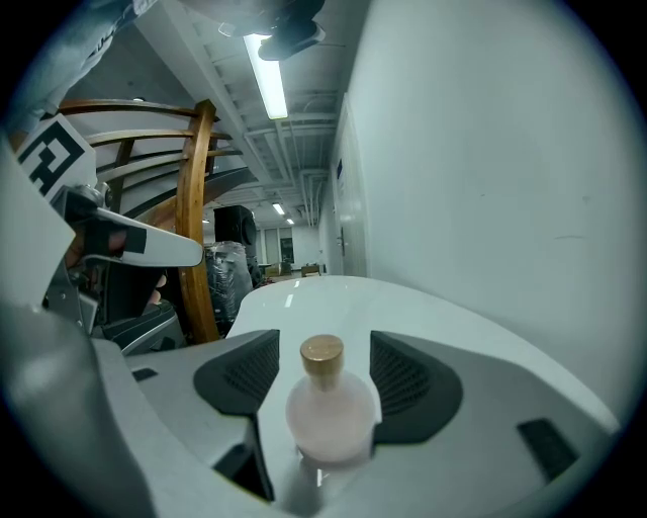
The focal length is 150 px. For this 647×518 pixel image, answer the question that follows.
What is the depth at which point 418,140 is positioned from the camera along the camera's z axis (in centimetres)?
36.0

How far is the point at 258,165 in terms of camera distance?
2.00 metres

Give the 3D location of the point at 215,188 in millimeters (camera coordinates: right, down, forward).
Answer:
(-1101, -724, 1280)

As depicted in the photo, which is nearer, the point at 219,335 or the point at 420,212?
the point at 420,212

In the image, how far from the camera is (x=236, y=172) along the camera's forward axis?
167.0 centimetres

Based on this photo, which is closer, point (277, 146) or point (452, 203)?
point (452, 203)

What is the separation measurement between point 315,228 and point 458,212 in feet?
12.61

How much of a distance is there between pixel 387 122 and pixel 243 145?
5.937 ft

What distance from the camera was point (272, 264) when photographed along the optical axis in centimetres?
386.3

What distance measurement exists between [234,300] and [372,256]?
1.34m

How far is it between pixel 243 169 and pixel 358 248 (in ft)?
6.57

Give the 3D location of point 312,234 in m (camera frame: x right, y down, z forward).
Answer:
(-0.306, -0.683, 3.996)

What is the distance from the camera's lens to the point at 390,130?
0.48m

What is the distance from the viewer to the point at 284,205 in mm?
3368

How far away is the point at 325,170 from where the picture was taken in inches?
87.92

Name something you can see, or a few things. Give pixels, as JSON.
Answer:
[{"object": "bottle", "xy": [329, 411]}]

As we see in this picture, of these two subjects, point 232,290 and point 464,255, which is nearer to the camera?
point 464,255

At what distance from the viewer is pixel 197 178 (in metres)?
0.84
